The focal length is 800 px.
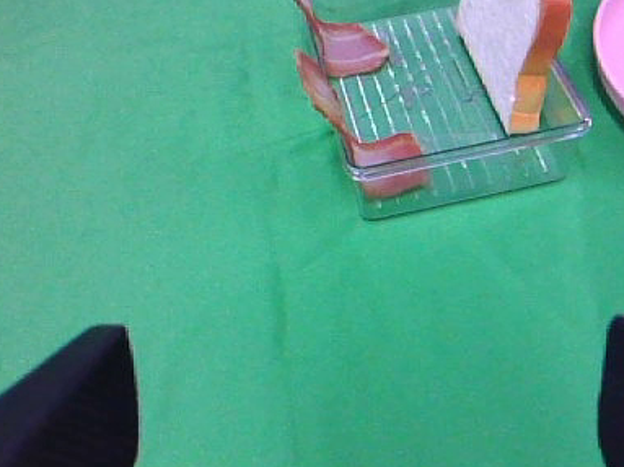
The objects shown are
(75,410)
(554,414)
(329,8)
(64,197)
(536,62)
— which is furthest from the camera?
(329,8)

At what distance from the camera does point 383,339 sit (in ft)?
1.321

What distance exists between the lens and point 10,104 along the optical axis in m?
0.535

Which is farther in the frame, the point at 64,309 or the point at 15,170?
the point at 15,170

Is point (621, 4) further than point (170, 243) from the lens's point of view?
Yes

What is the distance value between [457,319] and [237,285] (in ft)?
0.382

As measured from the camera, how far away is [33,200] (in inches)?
19.01

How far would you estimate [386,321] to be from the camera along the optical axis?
1.339 ft

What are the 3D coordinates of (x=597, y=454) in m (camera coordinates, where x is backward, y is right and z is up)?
(-0.358, 0.126, -0.097)

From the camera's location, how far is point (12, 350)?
423mm

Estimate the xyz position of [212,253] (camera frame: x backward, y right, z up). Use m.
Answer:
(-0.445, -0.054, -0.010)

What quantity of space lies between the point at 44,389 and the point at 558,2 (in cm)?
36.1

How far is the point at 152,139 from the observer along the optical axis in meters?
0.503

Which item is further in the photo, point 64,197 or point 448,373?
point 64,197

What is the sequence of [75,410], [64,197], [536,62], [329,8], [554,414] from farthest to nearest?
[329,8] > [64,197] > [536,62] > [554,414] > [75,410]

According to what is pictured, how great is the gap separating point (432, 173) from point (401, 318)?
0.254ft

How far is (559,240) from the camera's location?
425mm

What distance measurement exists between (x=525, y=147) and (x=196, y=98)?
0.724 feet

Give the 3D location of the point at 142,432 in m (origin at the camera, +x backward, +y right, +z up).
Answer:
(-0.389, -0.078, -0.091)

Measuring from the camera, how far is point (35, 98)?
0.537 metres

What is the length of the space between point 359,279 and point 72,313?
149 millimetres

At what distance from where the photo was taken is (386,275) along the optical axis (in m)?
0.424

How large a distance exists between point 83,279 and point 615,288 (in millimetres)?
278
